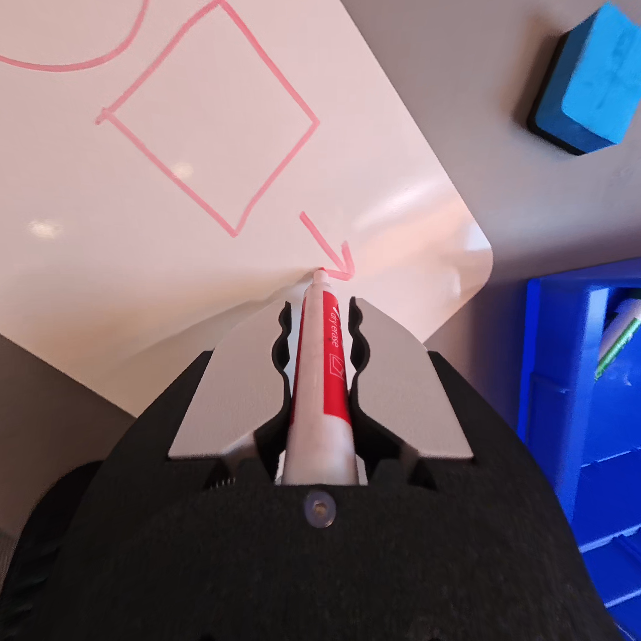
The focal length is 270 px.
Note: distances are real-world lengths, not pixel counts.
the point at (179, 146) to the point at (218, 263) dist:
0.057 m
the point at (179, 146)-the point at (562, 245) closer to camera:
the point at (179, 146)
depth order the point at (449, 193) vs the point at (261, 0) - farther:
the point at (449, 193)
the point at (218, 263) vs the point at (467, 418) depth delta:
0.076 m
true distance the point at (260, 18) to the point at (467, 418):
0.184 m
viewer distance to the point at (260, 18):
0.123 m
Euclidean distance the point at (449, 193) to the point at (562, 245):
0.096 m
